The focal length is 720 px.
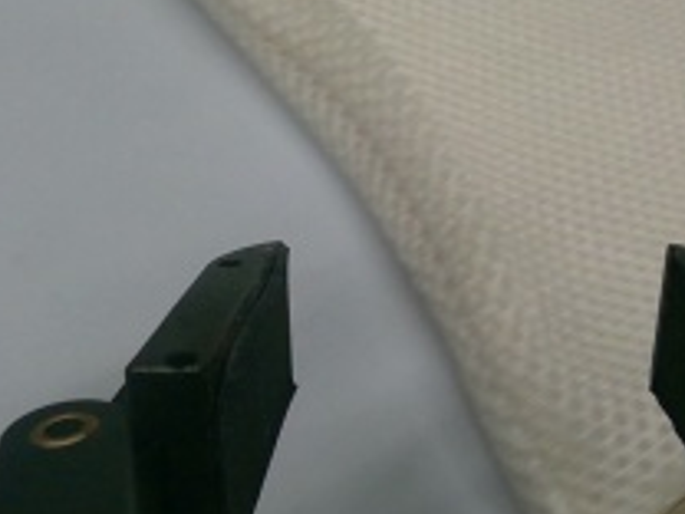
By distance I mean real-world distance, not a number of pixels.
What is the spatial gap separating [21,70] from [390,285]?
109mm

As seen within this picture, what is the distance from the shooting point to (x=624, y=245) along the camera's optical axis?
159mm

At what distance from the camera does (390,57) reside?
0.598 ft

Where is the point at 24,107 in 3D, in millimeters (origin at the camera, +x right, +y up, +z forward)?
(-77, 36, 181)

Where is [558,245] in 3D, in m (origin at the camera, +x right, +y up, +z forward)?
(0.049, 0.003, 0.159)

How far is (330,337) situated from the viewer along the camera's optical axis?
0.487ft

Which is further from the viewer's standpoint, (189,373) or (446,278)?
(446,278)

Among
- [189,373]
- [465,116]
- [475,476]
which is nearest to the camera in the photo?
[189,373]

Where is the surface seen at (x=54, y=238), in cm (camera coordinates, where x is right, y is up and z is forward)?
(-6.2, 0.4, 16.2)

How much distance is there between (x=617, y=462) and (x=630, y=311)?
0.04m

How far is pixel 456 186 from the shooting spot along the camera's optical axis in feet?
0.54

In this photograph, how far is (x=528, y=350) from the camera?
0.475 feet

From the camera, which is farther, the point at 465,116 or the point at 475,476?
the point at 465,116

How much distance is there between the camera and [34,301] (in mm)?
156

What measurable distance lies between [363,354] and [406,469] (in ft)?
0.08

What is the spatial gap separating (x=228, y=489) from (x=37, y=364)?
0.292 ft

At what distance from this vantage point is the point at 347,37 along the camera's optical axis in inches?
7.19

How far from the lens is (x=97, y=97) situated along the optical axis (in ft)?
0.60

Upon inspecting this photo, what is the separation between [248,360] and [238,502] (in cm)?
1.5

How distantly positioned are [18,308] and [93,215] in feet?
0.08

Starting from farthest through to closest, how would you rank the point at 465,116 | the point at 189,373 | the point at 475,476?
1. the point at 465,116
2. the point at 475,476
3. the point at 189,373

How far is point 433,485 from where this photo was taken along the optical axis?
0.14 m

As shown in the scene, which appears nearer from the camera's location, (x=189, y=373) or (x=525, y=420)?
(x=189, y=373)
